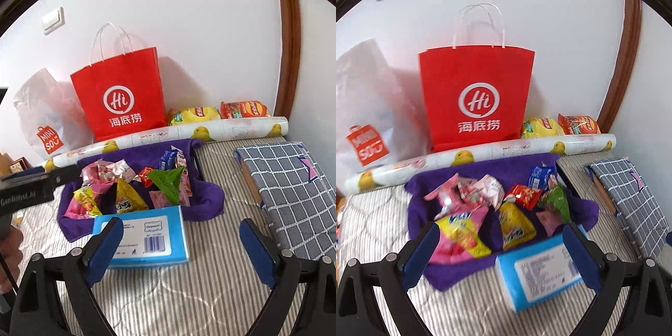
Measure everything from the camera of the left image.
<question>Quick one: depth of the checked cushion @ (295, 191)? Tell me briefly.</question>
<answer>About 26.1 cm from the camera.</answer>
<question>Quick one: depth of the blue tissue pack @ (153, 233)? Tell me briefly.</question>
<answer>About 22.3 cm from the camera.</answer>
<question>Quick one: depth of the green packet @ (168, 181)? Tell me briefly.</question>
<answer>About 28.4 cm from the camera.</answer>
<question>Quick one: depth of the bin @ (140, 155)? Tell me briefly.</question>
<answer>About 42.2 cm from the camera.</answer>
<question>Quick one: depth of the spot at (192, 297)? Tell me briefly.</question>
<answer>About 18.9 cm from the camera.</answer>
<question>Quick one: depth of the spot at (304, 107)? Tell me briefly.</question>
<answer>About 38.6 cm from the camera.</answer>
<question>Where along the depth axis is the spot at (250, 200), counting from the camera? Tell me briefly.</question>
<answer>Approximately 29.7 cm.</answer>
